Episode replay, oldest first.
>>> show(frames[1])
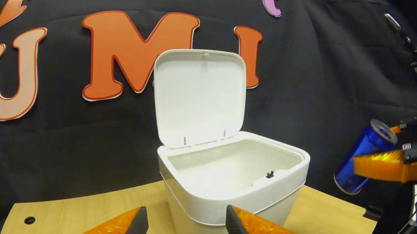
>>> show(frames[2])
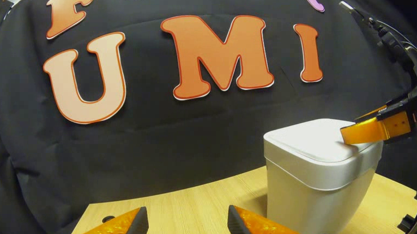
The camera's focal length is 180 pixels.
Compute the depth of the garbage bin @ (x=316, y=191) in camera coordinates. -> 21.1 centimetres
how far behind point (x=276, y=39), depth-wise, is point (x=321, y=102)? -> 9.6 centimetres
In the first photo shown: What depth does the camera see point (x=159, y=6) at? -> 44.7 centimetres
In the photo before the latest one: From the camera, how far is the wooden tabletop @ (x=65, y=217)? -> 31.7 centimetres
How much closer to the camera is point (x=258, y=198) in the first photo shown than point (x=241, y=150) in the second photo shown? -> 41.9 centimetres
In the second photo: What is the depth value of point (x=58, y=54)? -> 39.7 centimetres
